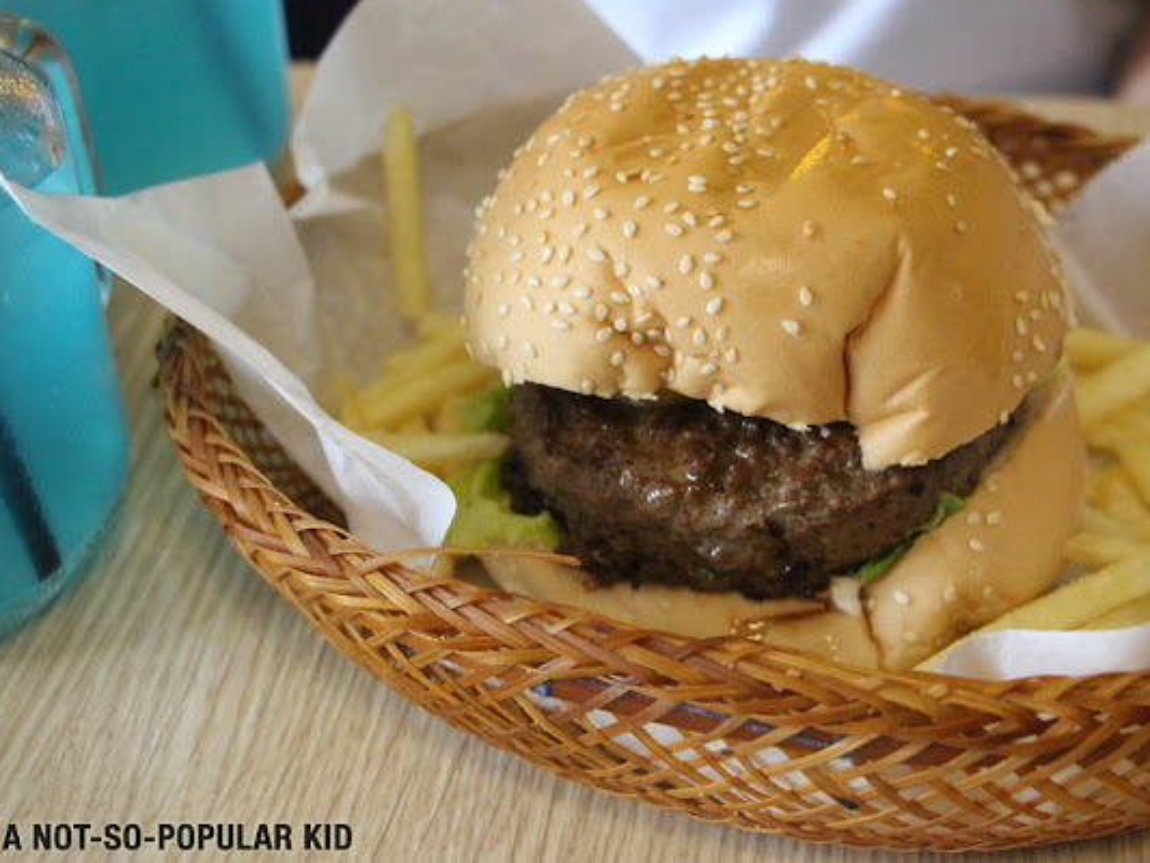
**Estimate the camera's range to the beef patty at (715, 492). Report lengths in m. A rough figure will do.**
I'd say 0.36 meters.

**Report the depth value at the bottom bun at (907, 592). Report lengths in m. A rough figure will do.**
0.36 meters, roughly.

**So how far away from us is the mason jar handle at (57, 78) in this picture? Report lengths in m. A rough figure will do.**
Approximately 0.36 meters.

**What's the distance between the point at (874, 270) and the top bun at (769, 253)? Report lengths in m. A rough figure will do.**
Roughly 0.02 meters in a straight line.

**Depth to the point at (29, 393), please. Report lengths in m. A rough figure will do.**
Roughly 0.35 meters.

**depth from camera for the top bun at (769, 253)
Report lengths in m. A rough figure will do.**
0.34 meters, roughly.

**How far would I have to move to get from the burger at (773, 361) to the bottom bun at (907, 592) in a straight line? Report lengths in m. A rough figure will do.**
About 0.05 meters apart.

